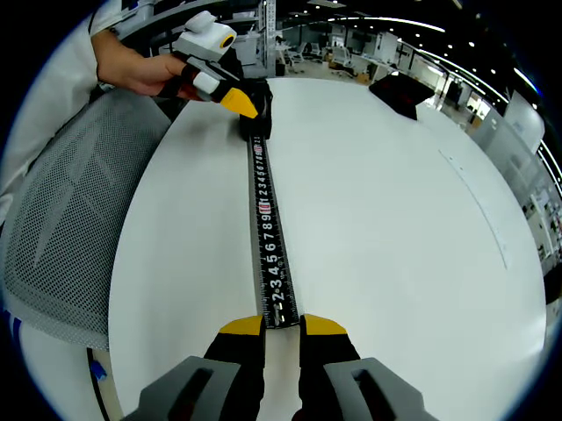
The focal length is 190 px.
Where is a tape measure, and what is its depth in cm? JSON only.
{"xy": [272, 265], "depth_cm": 14.5}
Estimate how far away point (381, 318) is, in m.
0.13
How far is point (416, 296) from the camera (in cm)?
13.7
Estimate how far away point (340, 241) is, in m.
0.17
